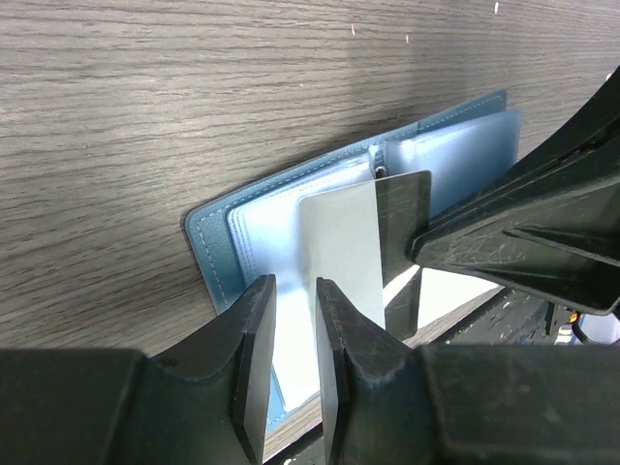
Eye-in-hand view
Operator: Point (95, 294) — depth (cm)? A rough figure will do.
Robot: 12
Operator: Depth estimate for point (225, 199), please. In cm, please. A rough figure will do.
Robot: 13
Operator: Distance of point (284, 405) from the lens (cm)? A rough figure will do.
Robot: 17
